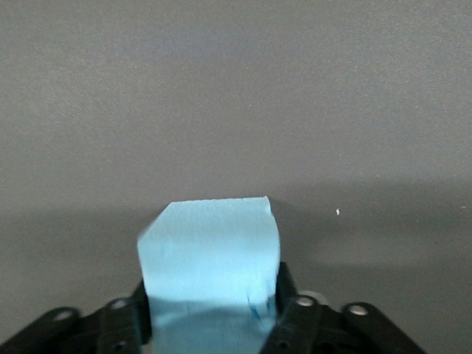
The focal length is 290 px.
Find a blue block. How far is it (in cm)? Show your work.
Pixel: (209, 252)
Edges: (144, 281), (276, 274)
Span in pixels = √((276 - 144)² + (281 - 274)²) = 132 px
True span ≈ 5.4 cm
Depth = focal length × true span / span in pixels = 290 × 5.4 / 132 = 11.9 cm
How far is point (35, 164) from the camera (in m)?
0.175
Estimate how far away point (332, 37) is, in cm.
15.6
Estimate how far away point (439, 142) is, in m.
0.161
